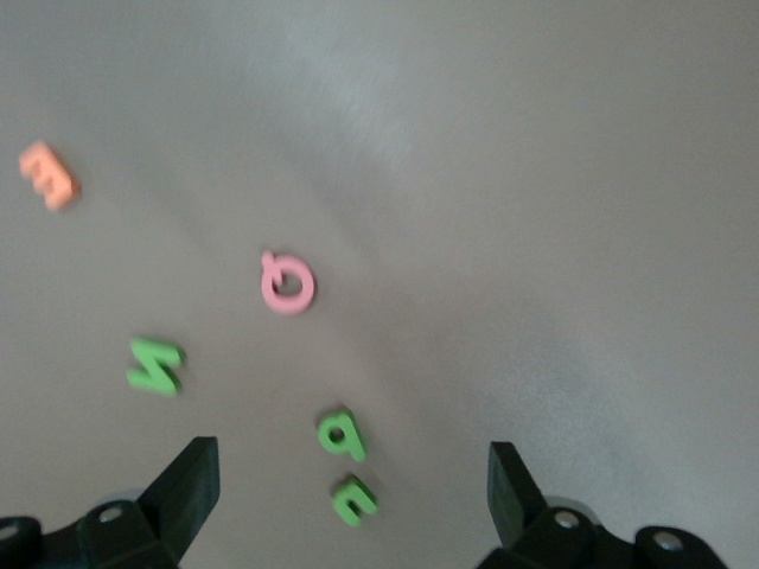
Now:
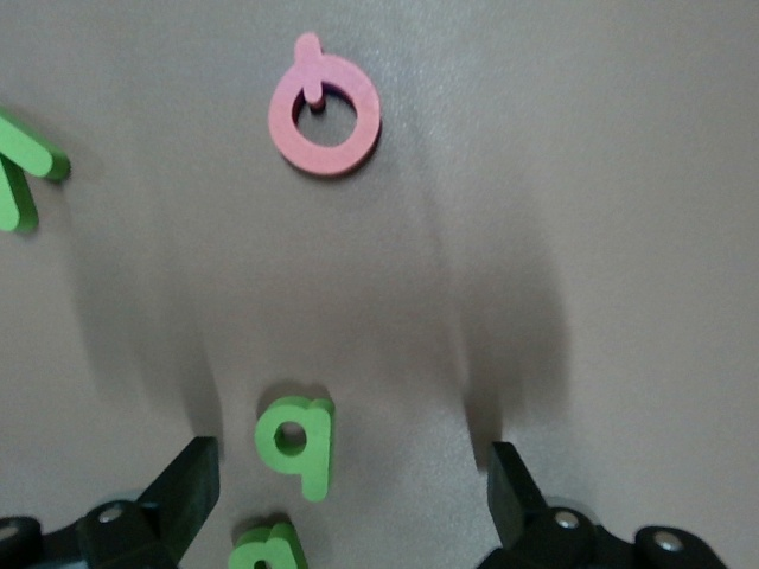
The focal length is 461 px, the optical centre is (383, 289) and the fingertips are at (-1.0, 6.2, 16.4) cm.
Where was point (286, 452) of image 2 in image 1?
[336, 442]
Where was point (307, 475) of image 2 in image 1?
[353, 450]
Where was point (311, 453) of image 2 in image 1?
[349, 439]
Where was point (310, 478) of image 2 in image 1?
[354, 451]
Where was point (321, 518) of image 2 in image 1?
[372, 471]
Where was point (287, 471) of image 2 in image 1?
[341, 451]
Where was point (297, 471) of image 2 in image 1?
[346, 450]
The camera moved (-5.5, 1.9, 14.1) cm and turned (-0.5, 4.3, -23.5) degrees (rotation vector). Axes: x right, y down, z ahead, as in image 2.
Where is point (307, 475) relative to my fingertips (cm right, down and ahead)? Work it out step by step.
Match in image 1: (353, 450)
Lens distortion: small
With the camera's turn undone = (353, 450) rotated by (0.5, -4.3, 23.5) degrees = (257, 415)
Disparity in y = 415 − 475 = -60 px
Pixels from centre = 415 − 289 = 126 px
Depth = (focal length × move down − pixels from centre × move ahead) ÷ disparity = (461 × 1.9 − 126 × 14.1) ÷ (-60) = (875.9 − 1776.6) ÷ (-60) = -900.7 ÷ (-60) = 15.0 cm
Right of the camera = (x − centre x) × depth ÷ focal length = (307 − 383) × 15.0 ÷ 461 = -2.5 cm
Down from the camera = (y − centre y) × depth ÷ focal length = (475 − 289) × 15.0 ÷ 461 = 6.1 cm
Offset = (right, down, depth) − fingertips = (-2.5, 6.1, 15.0) − (-1.0, 6.2, 16.4) = (-1.5, -0.1, -1.4) cm
Would the fingertips close on that exact spot? yes
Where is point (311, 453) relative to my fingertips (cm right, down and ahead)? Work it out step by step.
Match in image 1: (349, 439)
Lens distortion: small
With the camera's turn undone = (349, 439) rotated by (0.5, -4.3, 23.5) degrees = (258, 403)
Disparity in x = 258 − 311 = -53 px
Pixels from centre = 258 − 383 = -125 px
Depth = (focal length × move right − pixels from centre × move ahead) ÷ disparity = (461 × (-5.5) − (-125) × 14.1) ÷ (-53) = (-2535.5 − (-1762.5)) ÷ (-53) = -773 ÷ (-53) = 14.6 cm
Right of the camera = (x − centre x) × depth ÷ focal length = (311 − 383) × 14.6 ÷ 461 = -2.3 cm
Down from the camera = (y − centre y) × depth ÷ focal length = (453 − 289) × 14.6 ÷ 461 = 5.2 cm
Offset = (right, down, depth) − fingertips = (-2.3, 5.2, 14.6) − (-1.0, 6.2, 16.4) = (-1.3, -1.0, -1.8) cm
Would the fingertips close on that exact spot? maybe
